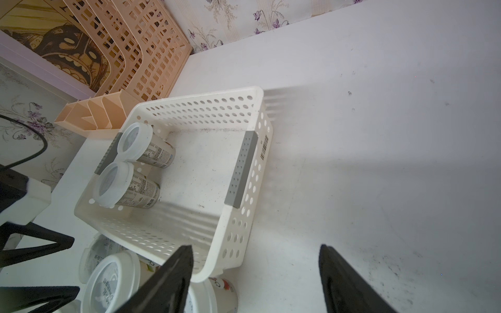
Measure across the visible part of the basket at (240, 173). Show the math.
Actual size ≈ 21.9 cm
Edge pixels: (147, 257), (232, 90)
Size in pixels = √((232 − 147)² + (257 − 90)²) = 187 px
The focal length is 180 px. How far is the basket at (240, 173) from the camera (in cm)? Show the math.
Distance from the camera = focal length × actual size / size in pixels = 180 × 21.9 / 187 = 21.1 cm
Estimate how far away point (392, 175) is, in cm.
19.8
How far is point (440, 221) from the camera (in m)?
0.166
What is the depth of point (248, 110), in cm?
28.1
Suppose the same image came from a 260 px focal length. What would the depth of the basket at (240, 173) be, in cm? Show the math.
Distance from the camera = focal length × actual size / size in pixels = 260 × 21.9 / 187 = 30.4 cm
